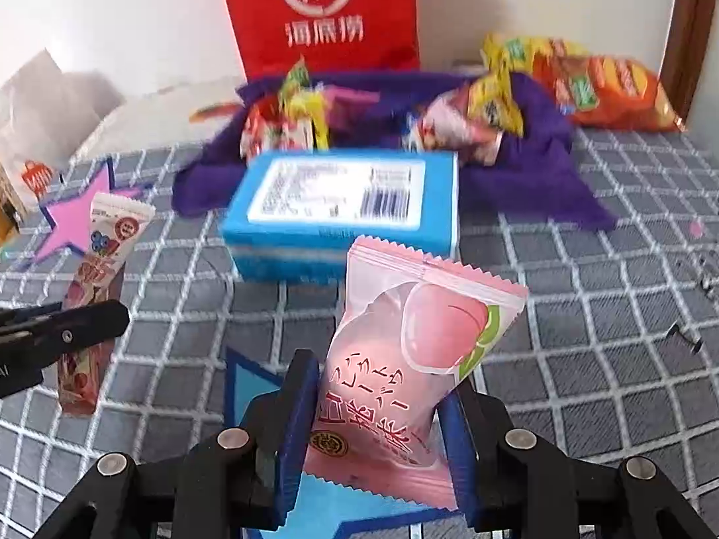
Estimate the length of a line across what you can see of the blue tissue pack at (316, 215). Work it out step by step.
Physical size ~ 15.5 cm
Opposite edges: (224, 217), (456, 212)
Apparent size = sqrt((456 - 224)**2 + (217 - 212)**2) = 232 px
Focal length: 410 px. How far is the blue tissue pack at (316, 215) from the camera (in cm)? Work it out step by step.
Distance from the camera = focal length * physical size / apparent size = 410 * 15.5 / 232 = 27.4 cm
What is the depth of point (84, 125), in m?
0.533
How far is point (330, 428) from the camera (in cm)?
10.6
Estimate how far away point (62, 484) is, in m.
0.181
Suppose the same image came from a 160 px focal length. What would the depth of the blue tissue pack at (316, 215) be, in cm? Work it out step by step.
Distance from the camera = focal length * physical size / apparent size = 160 * 15.5 / 232 = 10.7 cm
